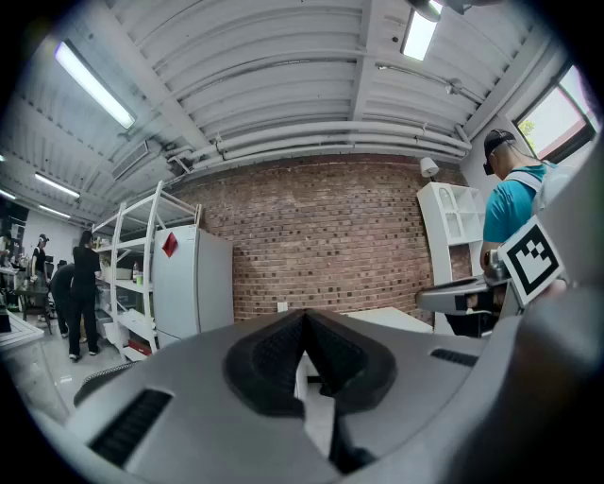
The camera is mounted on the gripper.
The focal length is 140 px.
By my estimate, the surface at x=306, y=112 is 1.3 m from the camera.
The scene depth at the surface at x=197, y=305 is 0.8 m.
The distance between the camera and the surface at x=260, y=135 comes out to 1.2 m.
The surface at x=395, y=144 is at a depth of 1.4 m.
Looking at the surface at x=291, y=247 and the surface at x=195, y=233, what sits nearer the lens is the surface at x=195, y=233.
The 3D distance between the surface at x=395, y=144 and the surface at x=291, y=247 comes to 1.8 m.
The surface at x=293, y=290 has a depth from the camera of 1.3 m.
